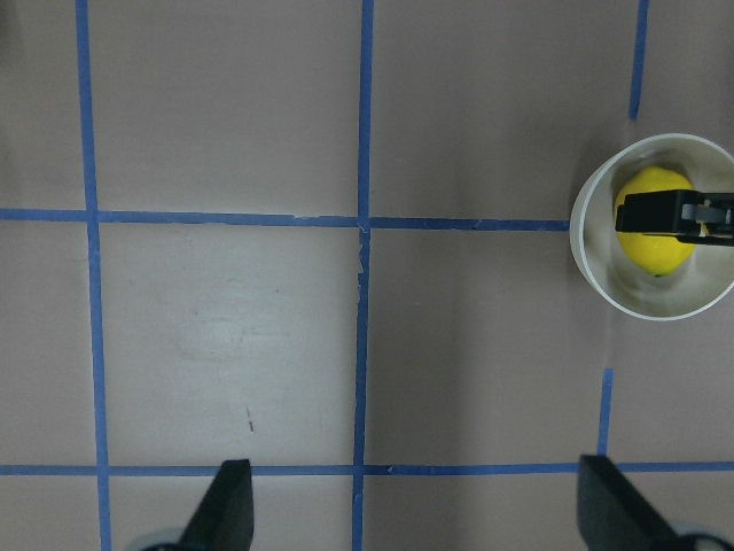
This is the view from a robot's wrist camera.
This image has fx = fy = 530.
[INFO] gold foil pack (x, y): Not in view.
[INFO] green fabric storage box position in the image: Not in the image.
[INFO] depth of the point at x=318, y=359: 49.6 cm.
[INFO] bowl in view: True.
